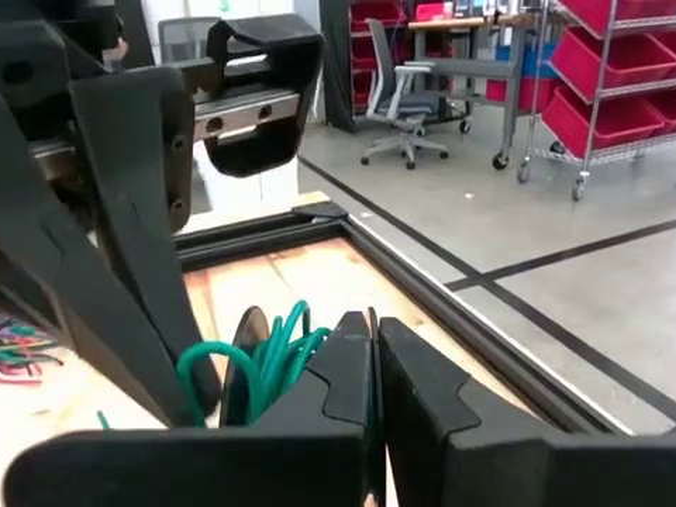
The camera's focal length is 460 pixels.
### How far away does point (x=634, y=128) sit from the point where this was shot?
2.64 m

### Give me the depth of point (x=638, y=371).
1.41 m

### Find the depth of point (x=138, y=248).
0.10 m

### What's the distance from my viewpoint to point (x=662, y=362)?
1.44 m

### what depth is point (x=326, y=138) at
4.36 m

